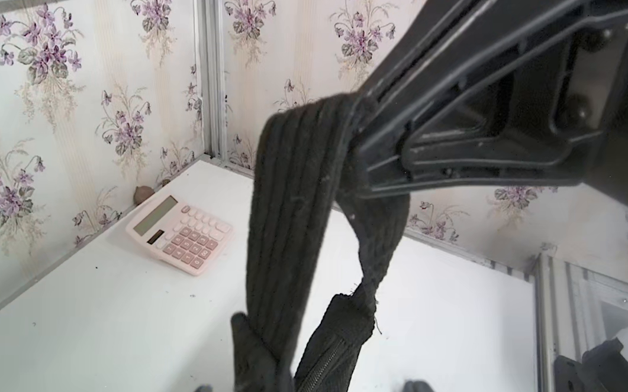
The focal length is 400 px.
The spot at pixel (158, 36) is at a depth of 718 millimeters.
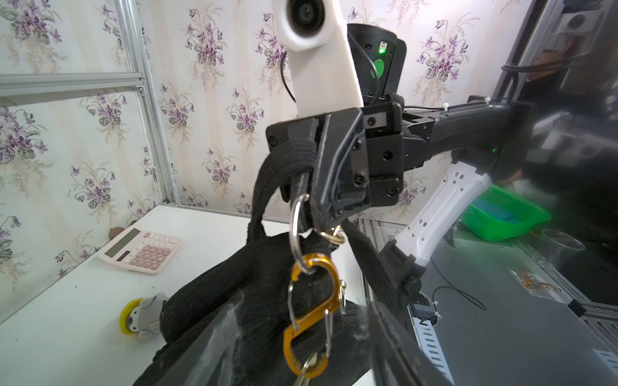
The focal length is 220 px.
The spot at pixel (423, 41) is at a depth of 570 millimeters.
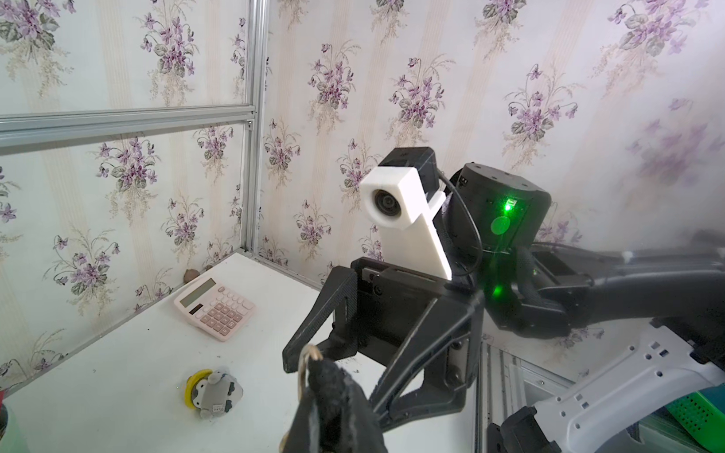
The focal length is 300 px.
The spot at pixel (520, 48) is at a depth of 603 millimeters.
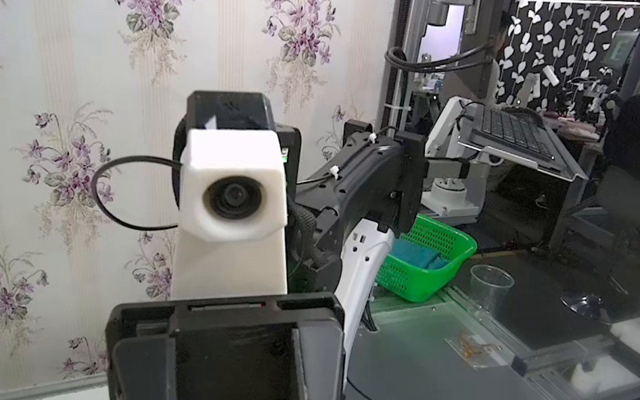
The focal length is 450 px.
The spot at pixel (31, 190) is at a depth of 648 millimeters.
